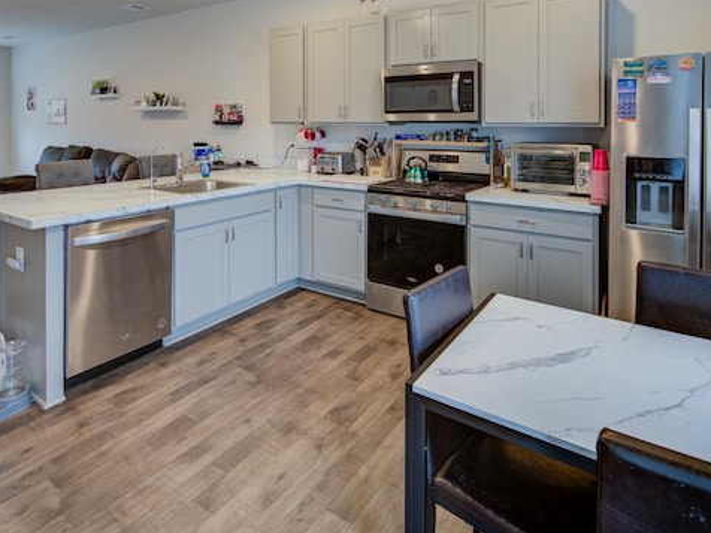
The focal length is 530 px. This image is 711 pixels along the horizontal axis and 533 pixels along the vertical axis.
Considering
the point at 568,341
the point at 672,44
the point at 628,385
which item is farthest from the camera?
the point at 672,44

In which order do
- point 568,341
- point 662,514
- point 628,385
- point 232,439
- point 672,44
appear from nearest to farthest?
point 662,514
point 628,385
point 568,341
point 232,439
point 672,44

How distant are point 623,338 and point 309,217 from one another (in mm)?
3008

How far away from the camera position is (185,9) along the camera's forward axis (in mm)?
5575

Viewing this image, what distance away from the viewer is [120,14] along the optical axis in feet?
19.4

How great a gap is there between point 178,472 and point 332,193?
2.43m

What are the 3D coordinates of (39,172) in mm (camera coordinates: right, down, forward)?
(-2143, -639, 3563)

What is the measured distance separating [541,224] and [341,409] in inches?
63.4

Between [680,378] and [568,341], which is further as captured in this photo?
[568,341]

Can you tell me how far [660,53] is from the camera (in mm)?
3174

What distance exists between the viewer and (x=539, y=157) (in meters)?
3.33

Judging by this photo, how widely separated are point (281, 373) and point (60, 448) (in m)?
1.12

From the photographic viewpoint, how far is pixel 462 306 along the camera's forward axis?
1699 millimetres

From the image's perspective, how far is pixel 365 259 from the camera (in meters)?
3.95

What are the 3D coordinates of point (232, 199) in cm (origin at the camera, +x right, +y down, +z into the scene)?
(-84, -46, 358)

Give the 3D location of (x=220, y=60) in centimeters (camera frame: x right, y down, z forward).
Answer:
(-140, -213, 541)

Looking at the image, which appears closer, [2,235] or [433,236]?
[2,235]

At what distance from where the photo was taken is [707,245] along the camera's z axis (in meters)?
2.55

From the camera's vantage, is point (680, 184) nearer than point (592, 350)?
No

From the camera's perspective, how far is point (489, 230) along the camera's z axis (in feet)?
11.0

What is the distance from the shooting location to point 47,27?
682cm

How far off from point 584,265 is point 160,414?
2421mm

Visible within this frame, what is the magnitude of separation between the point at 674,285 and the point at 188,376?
238cm
